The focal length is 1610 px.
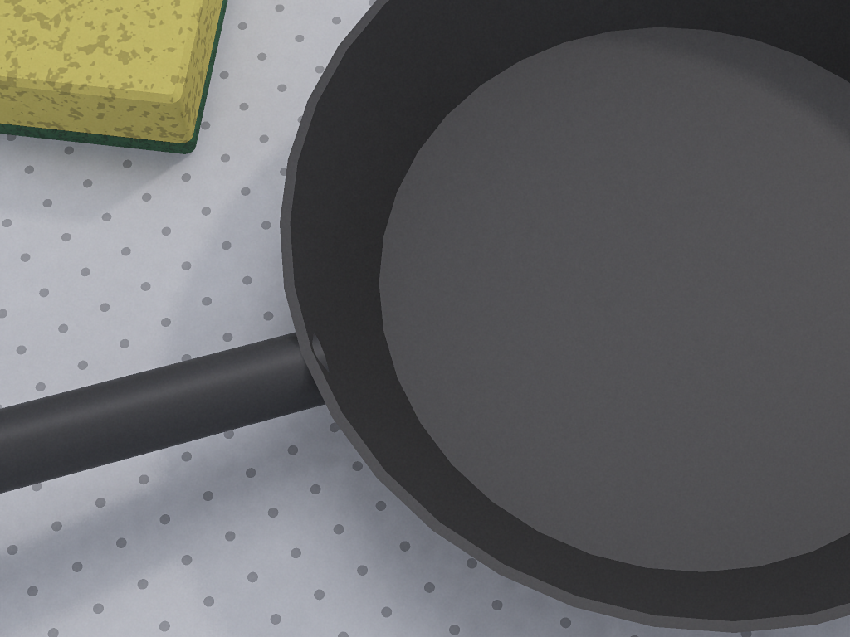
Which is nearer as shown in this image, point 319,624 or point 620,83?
point 319,624

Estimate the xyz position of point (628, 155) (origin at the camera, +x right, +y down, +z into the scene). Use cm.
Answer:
(6.5, -5.2, 51.6)

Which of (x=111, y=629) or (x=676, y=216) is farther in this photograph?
(x=676, y=216)

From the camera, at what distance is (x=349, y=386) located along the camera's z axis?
0.45 metres

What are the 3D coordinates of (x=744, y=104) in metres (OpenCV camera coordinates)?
(0.104, -0.070, 0.523)

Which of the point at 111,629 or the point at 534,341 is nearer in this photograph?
the point at 111,629

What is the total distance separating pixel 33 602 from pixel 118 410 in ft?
0.24

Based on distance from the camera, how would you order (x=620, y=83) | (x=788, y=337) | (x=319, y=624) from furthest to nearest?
1. (x=620, y=83)
2. (x=788, y=337)
3. (x=319, y=624)

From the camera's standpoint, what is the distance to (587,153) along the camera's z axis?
0.52 meters

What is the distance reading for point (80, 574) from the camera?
466 millimetres

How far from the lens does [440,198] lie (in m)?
0.51

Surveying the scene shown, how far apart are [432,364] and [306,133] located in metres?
0.08

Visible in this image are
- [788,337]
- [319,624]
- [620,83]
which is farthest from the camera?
[620,83]

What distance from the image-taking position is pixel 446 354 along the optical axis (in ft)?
1.60

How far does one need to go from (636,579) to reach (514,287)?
10.2cm

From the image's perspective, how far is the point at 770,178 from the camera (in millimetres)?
512

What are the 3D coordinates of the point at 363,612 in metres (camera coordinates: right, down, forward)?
(-0.018, 0.084, 0.461)

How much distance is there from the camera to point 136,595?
1.521 ft

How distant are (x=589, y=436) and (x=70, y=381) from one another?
159mm

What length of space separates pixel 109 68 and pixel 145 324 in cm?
8.0

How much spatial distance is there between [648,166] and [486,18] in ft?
0.23

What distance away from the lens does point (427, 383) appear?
485mm

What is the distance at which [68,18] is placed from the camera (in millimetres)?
504
